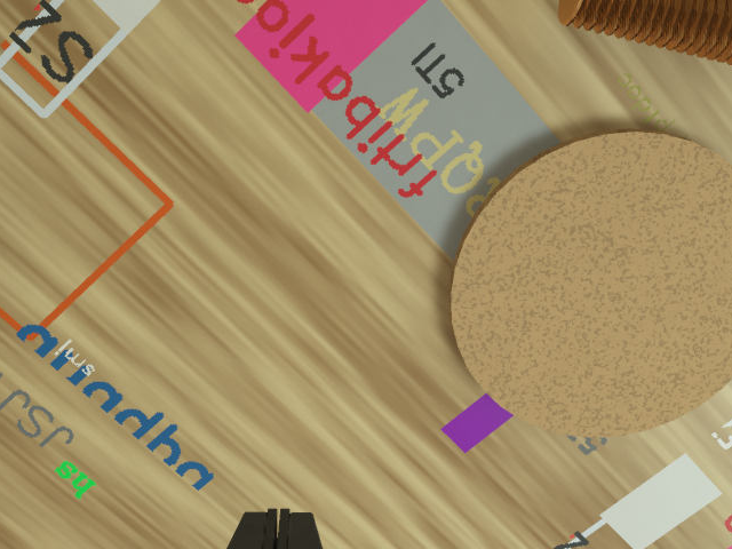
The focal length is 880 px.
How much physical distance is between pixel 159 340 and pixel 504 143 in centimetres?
10.8

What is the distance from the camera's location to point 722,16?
0.665 ft

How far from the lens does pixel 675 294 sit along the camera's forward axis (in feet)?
0.798

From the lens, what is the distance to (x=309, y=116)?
0.224 metres

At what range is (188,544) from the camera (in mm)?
269

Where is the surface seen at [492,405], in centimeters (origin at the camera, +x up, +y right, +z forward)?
(-3.8, 3.6, 25.7)

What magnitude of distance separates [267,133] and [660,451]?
0.488 ft

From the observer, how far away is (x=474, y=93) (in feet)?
0.737

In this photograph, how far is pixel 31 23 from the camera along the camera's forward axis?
0.212m

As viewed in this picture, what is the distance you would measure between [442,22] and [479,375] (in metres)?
0.096

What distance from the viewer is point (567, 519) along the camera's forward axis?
27.3 centimetres

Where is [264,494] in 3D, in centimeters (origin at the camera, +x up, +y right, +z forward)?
(-6.6, -3.0, 26.4)

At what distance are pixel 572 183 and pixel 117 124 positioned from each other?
0.118 metres

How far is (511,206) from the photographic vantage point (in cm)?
23.2
